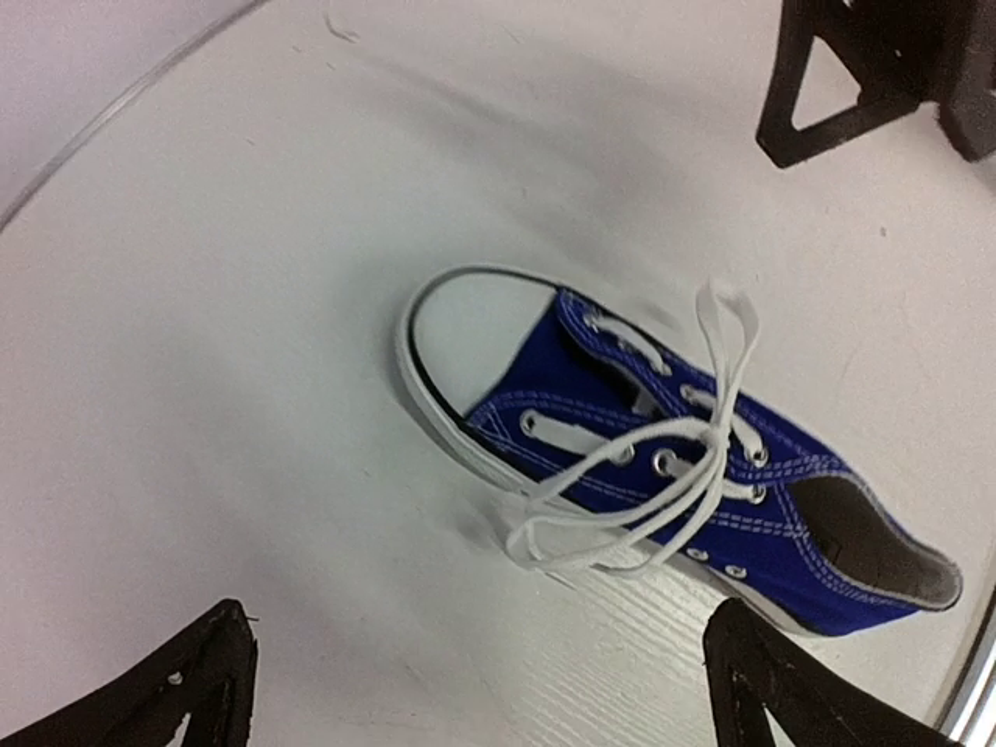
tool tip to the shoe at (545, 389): 0.11 m
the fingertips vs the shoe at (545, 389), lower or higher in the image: lower
